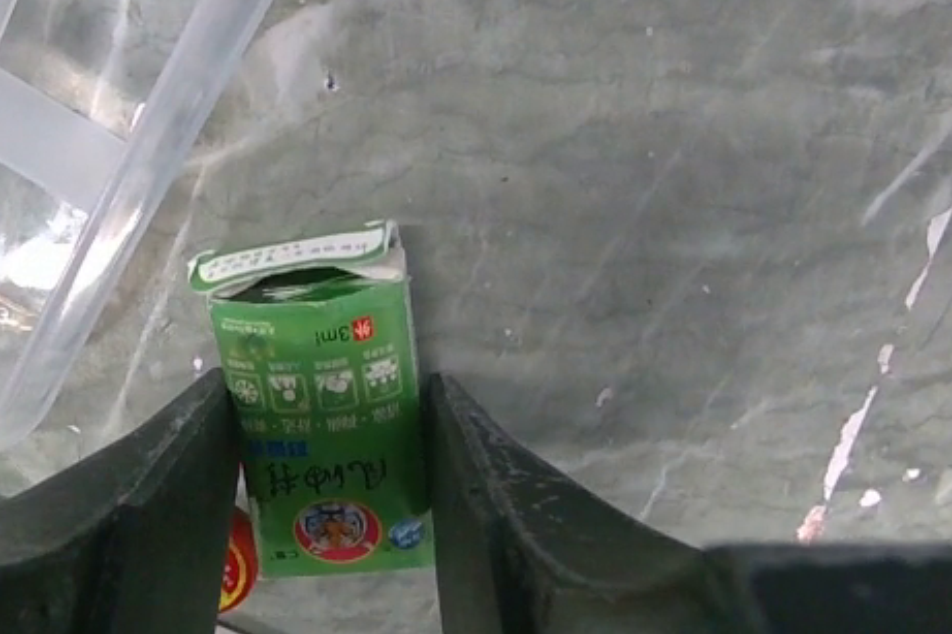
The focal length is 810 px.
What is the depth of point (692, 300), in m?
0.143
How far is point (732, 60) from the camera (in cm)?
12.7
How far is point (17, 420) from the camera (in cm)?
15.8
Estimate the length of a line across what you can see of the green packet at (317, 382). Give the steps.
Actual size ≈ 5.9 cm
Endpoints: (292, 241), (352, 570)
Apparent size = √((352 − 292)² + (570 − 241)²) = 334 px
